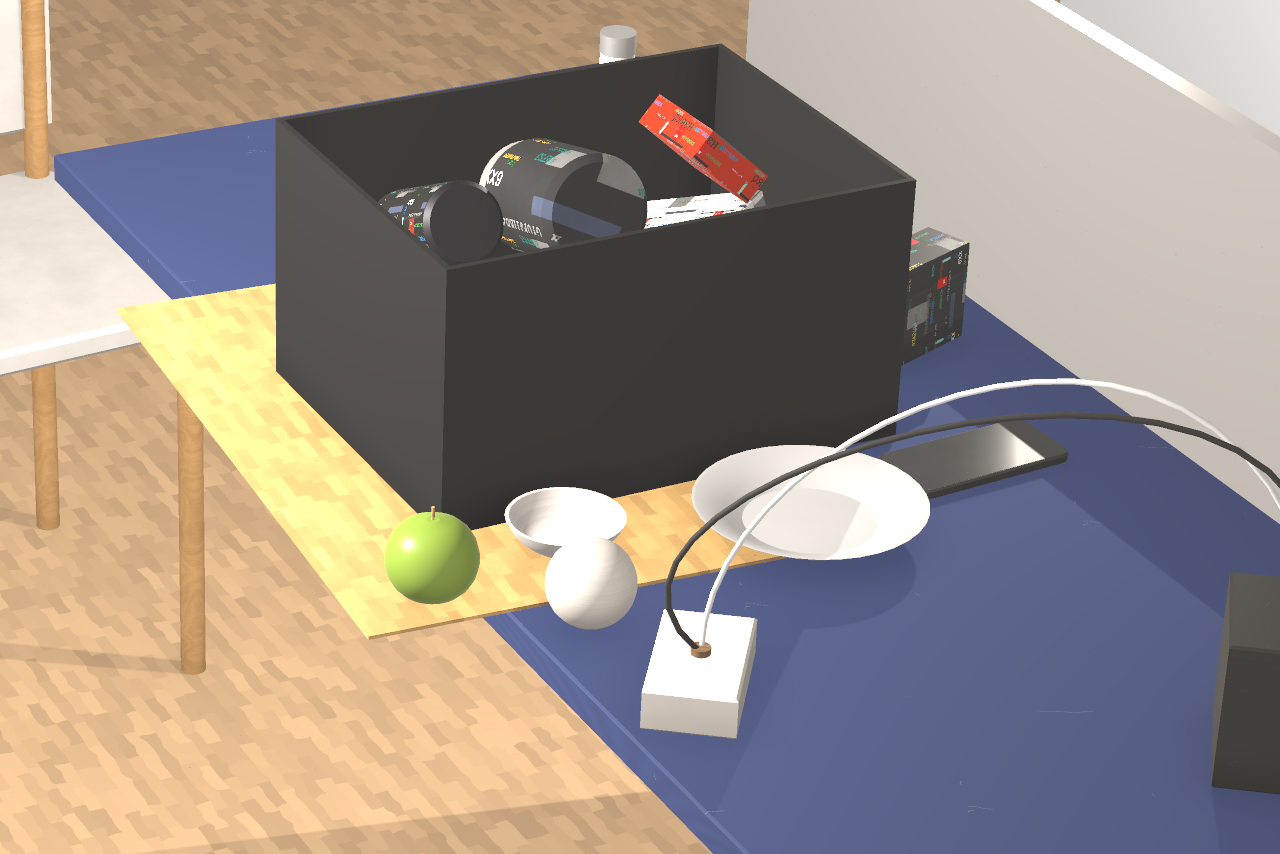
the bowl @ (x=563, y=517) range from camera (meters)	2.94
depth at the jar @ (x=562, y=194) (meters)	2.93
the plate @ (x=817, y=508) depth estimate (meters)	2.98
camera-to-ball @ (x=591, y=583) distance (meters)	2.77
